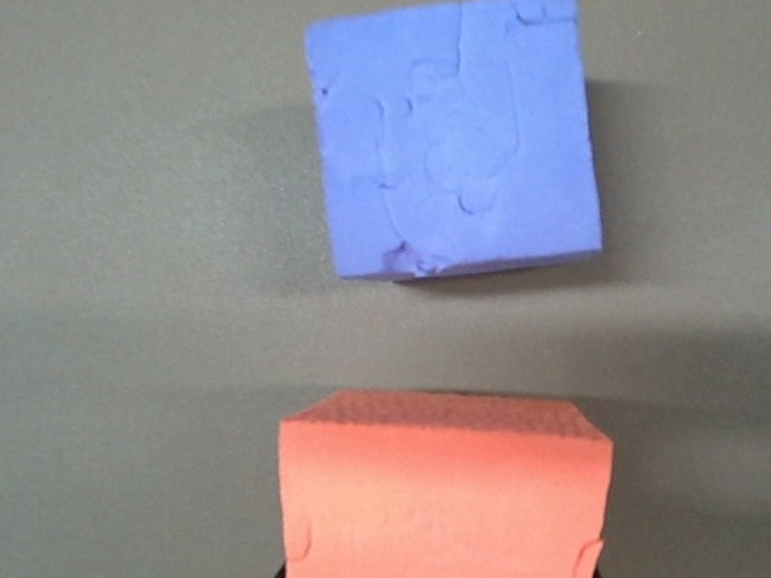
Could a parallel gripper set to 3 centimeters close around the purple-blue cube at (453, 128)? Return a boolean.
False

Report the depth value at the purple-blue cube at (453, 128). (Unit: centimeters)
About 15 centimeters.

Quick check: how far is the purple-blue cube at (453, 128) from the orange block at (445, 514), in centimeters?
The distance is about 8 centimeters.

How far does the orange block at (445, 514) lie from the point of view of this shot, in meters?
Approximately 0.12 meters.

